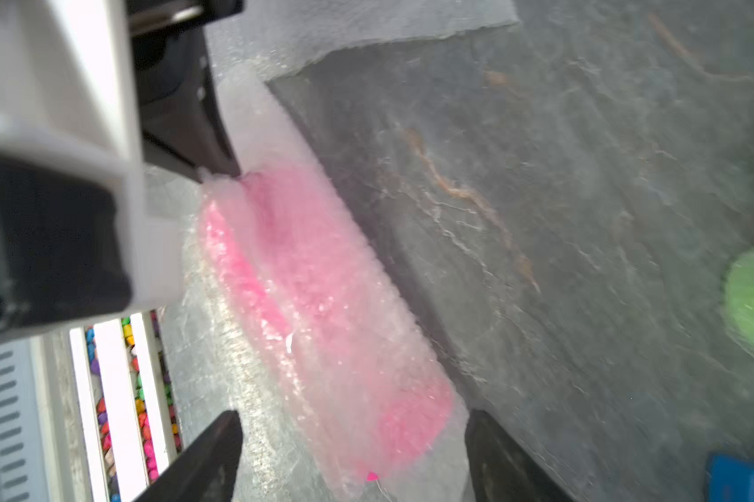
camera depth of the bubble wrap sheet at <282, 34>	28.2 cm
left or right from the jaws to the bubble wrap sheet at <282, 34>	left
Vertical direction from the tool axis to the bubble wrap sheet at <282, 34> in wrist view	up
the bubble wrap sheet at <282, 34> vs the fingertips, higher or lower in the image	higher
